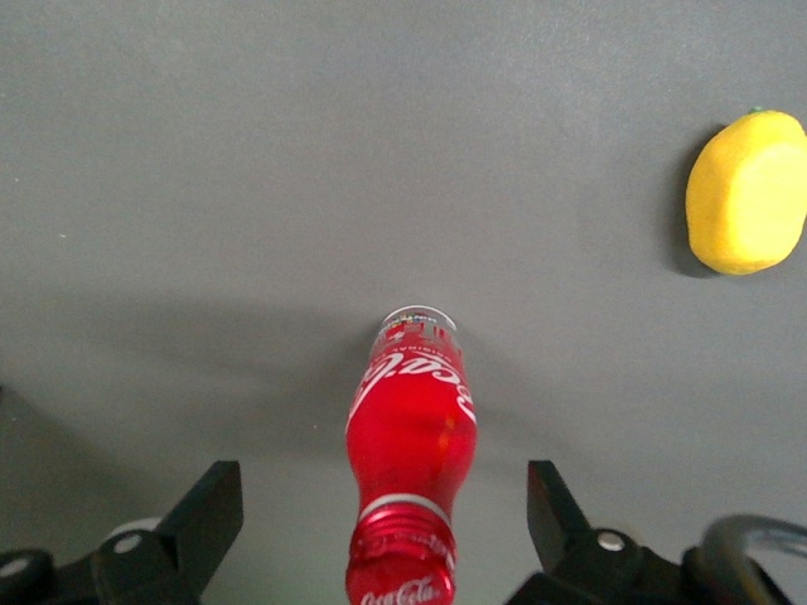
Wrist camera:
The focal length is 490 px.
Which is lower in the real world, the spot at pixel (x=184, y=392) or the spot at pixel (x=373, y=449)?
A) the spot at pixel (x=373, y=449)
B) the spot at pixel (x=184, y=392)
B

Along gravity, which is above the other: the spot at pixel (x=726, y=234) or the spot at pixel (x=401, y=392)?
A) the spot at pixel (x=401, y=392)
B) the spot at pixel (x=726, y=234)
A

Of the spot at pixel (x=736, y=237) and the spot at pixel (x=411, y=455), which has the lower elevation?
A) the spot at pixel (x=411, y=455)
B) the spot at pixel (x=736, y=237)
B

